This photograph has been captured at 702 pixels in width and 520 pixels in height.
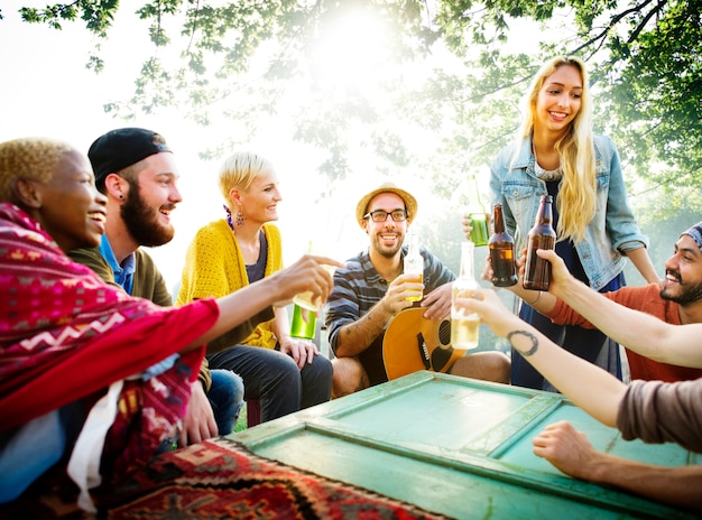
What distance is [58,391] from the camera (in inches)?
46.8

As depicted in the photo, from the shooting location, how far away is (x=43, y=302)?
1.21 meters

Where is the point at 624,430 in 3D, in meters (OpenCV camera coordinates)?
(0.81, 0.51, 1.43)

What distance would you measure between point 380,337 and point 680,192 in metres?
11.8

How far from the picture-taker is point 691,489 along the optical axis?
131 centimetres

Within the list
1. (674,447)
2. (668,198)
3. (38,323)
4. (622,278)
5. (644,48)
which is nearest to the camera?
(38,323)

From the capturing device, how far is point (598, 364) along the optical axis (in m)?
3.16

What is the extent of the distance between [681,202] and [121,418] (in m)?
14.2

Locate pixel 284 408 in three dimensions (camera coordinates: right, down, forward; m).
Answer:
(-0.40, 0.90, 2.90)

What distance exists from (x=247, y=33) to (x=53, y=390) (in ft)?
27.8

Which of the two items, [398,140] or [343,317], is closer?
[343,317]

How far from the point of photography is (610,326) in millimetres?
2213

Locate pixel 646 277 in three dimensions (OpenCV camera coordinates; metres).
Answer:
(2.05, 0.12, 3.33)

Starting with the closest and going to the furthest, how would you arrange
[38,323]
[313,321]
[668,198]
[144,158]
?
[38,323] < [144,158] < [313,321] < [668,198]

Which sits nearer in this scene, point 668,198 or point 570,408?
point 570,408

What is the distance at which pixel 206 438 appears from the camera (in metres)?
1.86

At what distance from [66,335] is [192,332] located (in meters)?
0.31

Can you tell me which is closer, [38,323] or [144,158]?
[38,323]

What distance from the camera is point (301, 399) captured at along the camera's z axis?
10.3 feet

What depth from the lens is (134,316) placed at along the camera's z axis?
50.6 inches

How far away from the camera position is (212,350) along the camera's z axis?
6.59ft

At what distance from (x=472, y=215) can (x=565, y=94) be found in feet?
3.25

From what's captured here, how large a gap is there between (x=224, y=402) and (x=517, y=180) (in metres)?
2.48
